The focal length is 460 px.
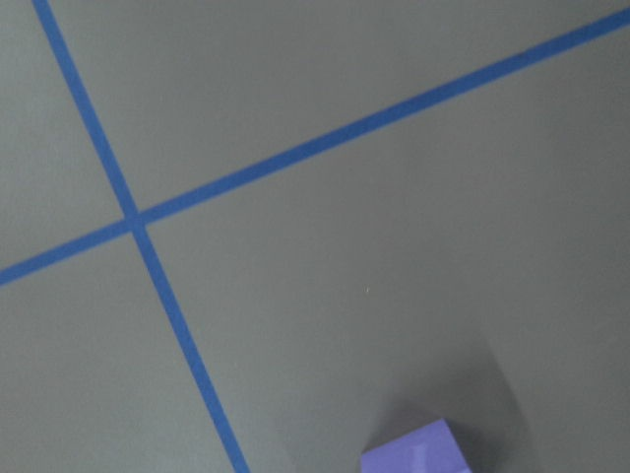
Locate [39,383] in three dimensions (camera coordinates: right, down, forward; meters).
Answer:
(-0.193, 0.102, 0.320)

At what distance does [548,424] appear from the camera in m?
0.296

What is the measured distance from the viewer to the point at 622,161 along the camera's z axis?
0.923 feet

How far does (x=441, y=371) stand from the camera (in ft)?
0.981

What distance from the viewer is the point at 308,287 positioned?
0.987ft

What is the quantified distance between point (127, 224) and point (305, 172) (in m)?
0.124

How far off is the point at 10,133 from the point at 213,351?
201mm

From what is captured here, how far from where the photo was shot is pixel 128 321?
31.2cm

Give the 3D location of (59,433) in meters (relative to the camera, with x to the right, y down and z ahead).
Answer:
(-0.181, 0.138, 0.322)

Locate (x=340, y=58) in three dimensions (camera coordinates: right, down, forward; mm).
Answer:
(16, -113, 288)

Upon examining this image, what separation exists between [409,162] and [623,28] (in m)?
0.151

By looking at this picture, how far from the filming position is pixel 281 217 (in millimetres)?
299

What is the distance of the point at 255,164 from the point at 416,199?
106 millimetres

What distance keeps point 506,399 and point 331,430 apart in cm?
11.7

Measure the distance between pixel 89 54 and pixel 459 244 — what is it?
27.1 cm

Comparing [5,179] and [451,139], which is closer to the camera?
[451,139]

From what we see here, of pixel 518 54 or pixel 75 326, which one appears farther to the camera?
pixel 75 326

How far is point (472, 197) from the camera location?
11.38 inches

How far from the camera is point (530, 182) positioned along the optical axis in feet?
0.938

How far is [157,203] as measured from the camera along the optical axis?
30.4 centimetres
